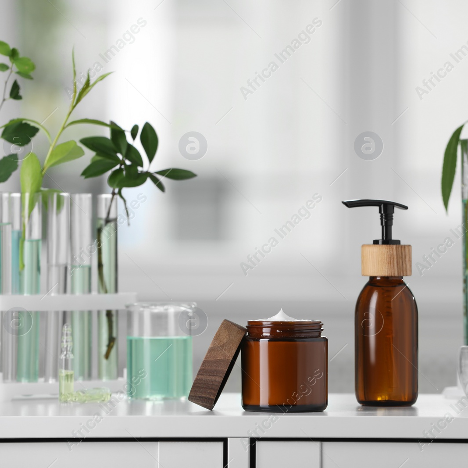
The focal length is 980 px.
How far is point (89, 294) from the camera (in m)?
0.794
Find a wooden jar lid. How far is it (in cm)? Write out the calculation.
Position in the image: (216, 365)
Edges: (200, 405), (235, 323)
Apparent span = sqrt((235 - 200)^2 + (405 - 323)^2) = 89 px
Real span: about 6.3 cm
Depth = focal length * real span / apparent span = 980 * 6.3 / 89 = 69.4 cm
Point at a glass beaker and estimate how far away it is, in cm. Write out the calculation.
Position in the image: (159, 350)
Edges: (157, 399), (160, 302)
Apparent span = sqrt((160 - 157)^2 + (399 - 302)^2) = 97 px
Real span: about 7.5 cm
Depth = focal length * real span / apparent span = 980 * 7.5 / 97 = 75.8 cm
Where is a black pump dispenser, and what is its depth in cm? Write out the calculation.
Position in the image: (384, 216)
Edges: (365, 199), (400, 243)
Apparent span = sqrt((400 - 365)^2 + (243 - 199)^2) = 56 px
Real span: about 4.2 cm
Depth = focal length * real span / apparent span = 980 * 4.2 / 56 = 73.5 cm
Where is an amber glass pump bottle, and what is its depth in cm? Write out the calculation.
Position in the image: (386, 319)
Edges: (383, 200), (387, 405)
Apparent span = sqrt((387 - 383)^2 + (405 - 200)^2) = 205 px
Real span: about 15.1 cm
Depth = focal length * real span / apparent span = 980 * 15.1 / 205 = 72.2 cm
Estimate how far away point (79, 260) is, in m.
0.803
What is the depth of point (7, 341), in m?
0.777
